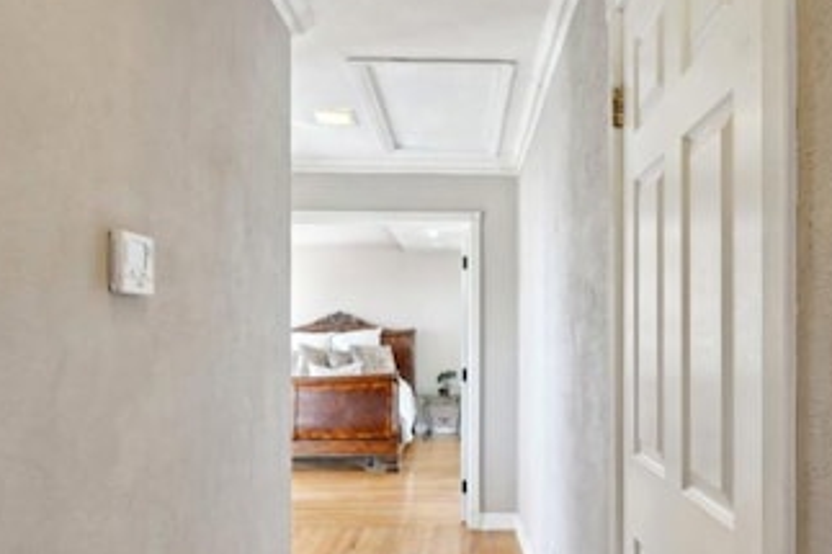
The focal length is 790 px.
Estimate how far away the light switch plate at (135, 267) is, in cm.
140.8
